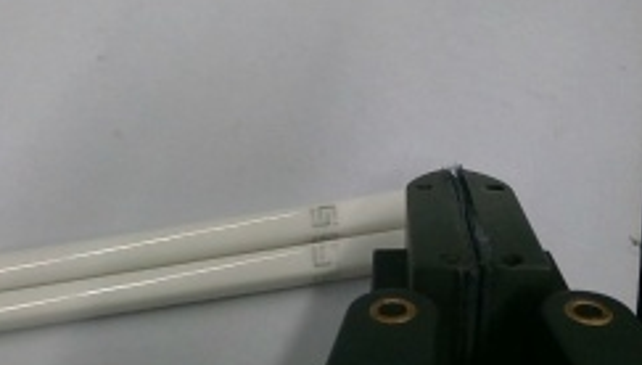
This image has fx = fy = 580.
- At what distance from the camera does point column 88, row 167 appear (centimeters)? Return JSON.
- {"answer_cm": 13.0}
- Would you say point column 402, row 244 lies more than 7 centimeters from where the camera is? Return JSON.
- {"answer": true}
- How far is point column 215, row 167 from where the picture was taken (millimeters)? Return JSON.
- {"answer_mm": 129}
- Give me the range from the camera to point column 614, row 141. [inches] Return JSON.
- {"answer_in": 5.2}
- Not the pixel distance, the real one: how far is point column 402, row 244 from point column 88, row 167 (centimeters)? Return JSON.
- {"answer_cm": 6.9}
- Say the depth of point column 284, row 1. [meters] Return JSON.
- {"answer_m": 0.151}
